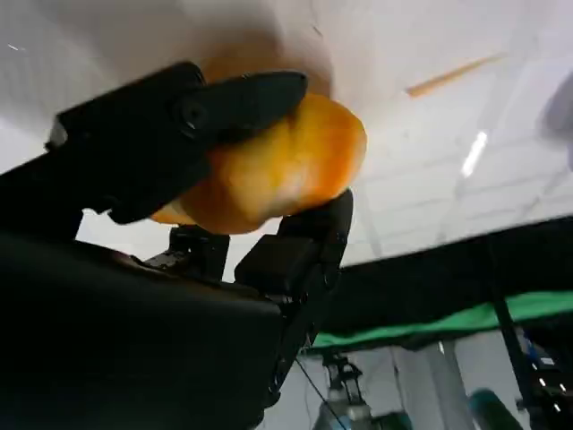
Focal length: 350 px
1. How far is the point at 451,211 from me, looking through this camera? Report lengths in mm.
Roughly 362 millimeters
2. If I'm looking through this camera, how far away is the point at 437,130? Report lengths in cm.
Roughly 21.1 centimeters
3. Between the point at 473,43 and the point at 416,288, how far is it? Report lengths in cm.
Roughly 63.4 centimeters
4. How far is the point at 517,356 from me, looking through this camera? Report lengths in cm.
Roughly 64.5 centimeters
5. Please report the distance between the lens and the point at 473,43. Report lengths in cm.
Roughly 14.9 centimeters
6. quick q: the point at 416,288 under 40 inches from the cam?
Yes
